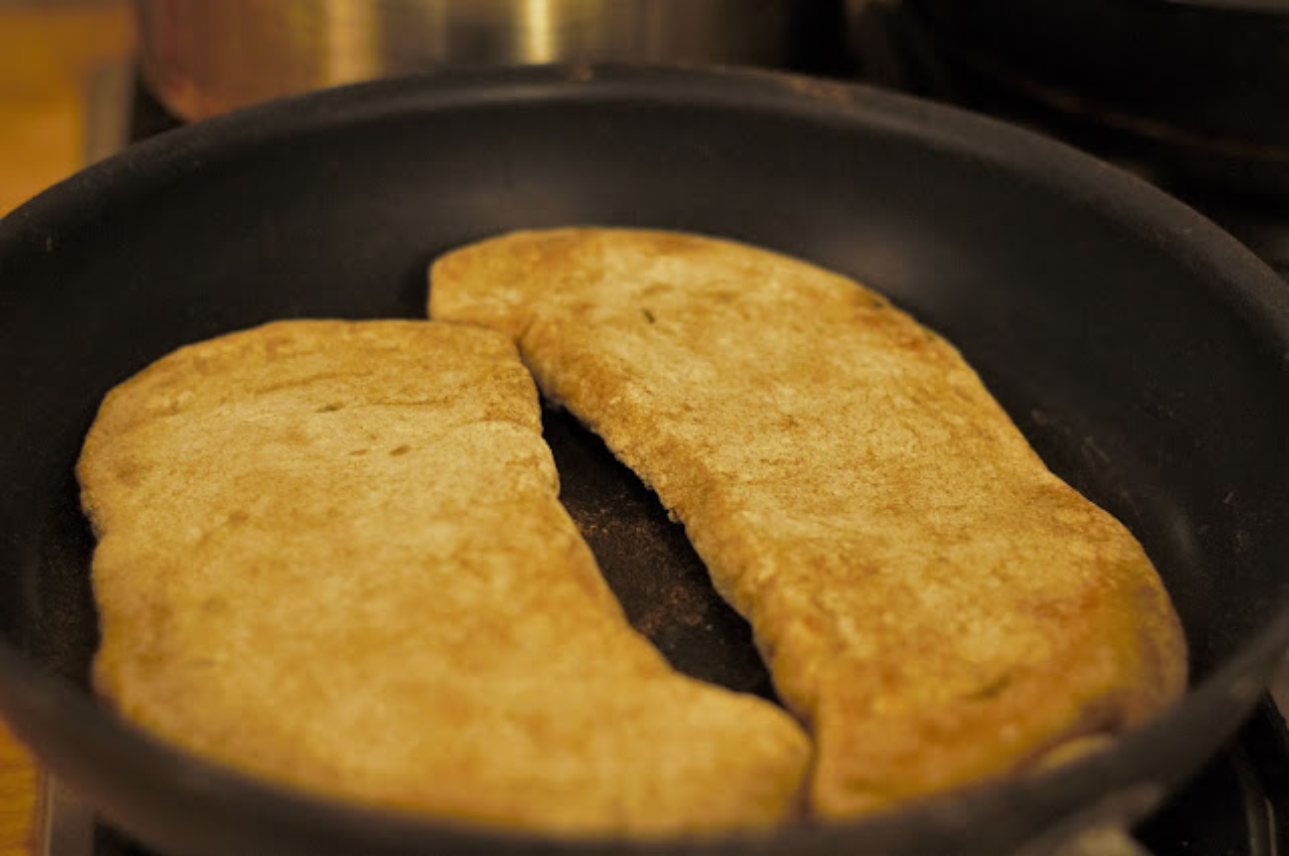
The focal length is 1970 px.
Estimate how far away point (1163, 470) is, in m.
0.412
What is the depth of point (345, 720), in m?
0.331
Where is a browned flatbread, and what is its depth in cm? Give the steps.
Pixel: (840, 502)
Endpoints: (502, 236), (1118, 732)
Size in the image = √((1118 − 502)² + (732 − 236)²) = 791 px
Physical size ≈ 15.5 cm
Distance from the camera = focal length × physical size ÷ size in the image = 1970 × 15.5 ÷ 791 = 38.6 cm
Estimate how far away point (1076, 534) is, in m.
0.380
